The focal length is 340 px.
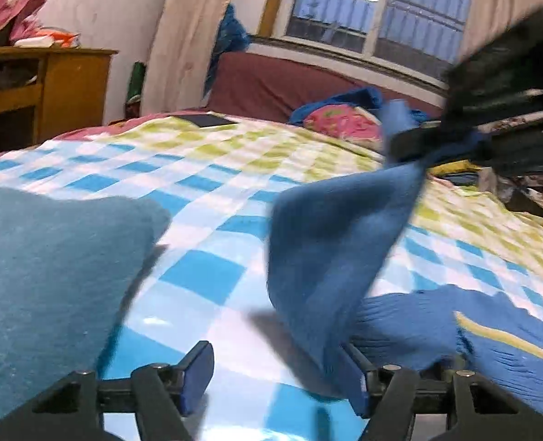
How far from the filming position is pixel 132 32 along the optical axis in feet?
6.086

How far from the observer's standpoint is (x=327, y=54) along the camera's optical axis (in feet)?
6.780

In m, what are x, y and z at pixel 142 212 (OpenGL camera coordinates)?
(-0.092, 0.007, -0.233)

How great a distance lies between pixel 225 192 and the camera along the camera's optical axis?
1.520ft

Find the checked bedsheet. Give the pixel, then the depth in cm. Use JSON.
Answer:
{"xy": [199, 181], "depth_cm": 48.9}

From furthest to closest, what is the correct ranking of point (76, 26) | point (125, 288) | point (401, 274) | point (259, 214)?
point (76, 26), point (259, 214), point (401, 274), point (125, 288)

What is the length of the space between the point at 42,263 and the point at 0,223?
0.169 feet

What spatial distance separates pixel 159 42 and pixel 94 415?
227.4cm

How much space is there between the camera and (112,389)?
0.266ft

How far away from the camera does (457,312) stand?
289mm

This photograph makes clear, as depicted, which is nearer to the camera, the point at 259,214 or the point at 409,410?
the point at 409,410

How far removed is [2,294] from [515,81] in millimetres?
219

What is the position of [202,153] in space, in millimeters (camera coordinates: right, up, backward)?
(-133, 134, -648)

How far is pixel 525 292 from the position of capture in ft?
1.356

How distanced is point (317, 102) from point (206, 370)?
6.342 ft

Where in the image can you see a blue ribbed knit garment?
(332, 249)

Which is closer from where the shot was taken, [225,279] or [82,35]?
[225,279]

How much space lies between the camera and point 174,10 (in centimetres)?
182.9

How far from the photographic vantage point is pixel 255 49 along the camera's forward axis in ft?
6.977
